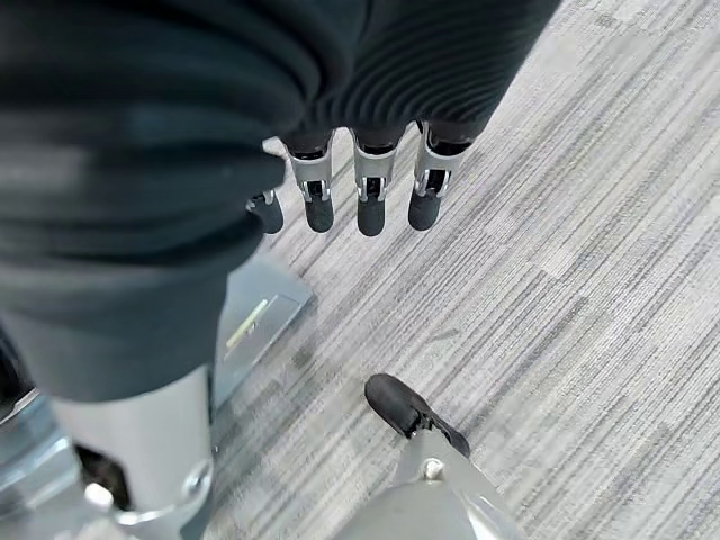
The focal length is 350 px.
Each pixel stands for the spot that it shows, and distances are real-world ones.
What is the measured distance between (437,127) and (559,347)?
590mm

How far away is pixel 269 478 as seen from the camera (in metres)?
0.62

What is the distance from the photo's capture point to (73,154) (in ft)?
0.13

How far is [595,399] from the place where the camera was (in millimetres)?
550

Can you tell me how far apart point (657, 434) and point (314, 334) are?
55.6cm

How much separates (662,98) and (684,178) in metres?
0.17

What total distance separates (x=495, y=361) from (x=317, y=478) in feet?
1.16

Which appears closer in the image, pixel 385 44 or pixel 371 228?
pixel 385 44

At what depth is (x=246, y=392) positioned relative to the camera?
664 mm

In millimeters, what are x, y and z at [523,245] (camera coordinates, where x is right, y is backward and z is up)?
(317, -625, 72)

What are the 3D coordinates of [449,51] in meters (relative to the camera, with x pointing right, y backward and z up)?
(0.023, -0.076, 0.050)

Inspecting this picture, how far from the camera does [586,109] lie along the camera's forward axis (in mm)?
669

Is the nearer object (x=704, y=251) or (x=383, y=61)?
(x=383, y=61)

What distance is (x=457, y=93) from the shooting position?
0.09 metres

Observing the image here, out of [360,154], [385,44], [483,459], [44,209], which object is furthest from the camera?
[483,459]

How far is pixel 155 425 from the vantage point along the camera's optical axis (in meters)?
0.06

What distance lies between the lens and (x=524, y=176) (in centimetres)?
65.7

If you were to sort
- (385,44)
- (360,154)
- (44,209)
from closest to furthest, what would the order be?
(44,209) < (385,44) < (360,154)

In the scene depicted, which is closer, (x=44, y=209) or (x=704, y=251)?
(x=44, y=209)

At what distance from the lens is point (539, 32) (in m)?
0.09

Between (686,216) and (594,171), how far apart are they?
16.0 centimetres

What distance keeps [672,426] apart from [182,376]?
2.367 ft

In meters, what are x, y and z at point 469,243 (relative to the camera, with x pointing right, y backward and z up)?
(0.230, -0.645, 0.078)
